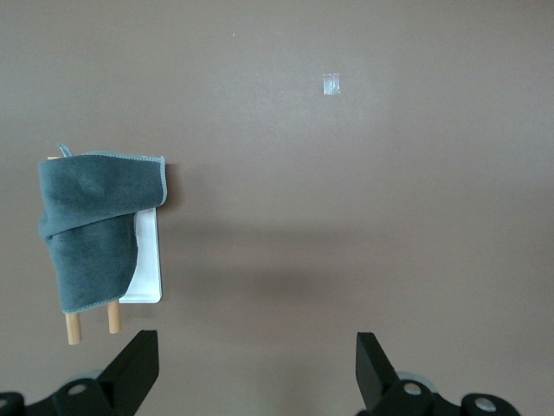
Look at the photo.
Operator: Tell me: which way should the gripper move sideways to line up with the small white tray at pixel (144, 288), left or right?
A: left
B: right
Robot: A
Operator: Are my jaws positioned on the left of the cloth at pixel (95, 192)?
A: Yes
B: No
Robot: B
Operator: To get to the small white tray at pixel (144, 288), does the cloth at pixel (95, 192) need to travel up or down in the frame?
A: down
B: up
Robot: A
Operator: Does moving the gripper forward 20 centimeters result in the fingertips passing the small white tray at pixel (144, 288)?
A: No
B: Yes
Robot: A
